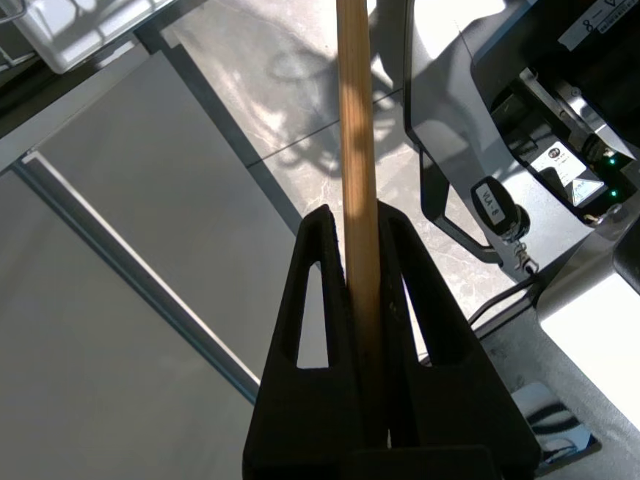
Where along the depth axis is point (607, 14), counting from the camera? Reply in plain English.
Roughly 47.5 cm from the viewpoint.
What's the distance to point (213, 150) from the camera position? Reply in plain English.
Approximately 70.4 cm.
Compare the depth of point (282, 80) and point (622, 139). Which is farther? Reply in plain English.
Probably point (282, 80).
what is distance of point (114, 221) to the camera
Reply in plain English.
Maybe 45.8 cm.
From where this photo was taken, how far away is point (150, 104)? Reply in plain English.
It's roughly 60.4 cm from the lens.
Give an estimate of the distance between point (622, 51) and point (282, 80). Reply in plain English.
Looks like 47.8 cm.
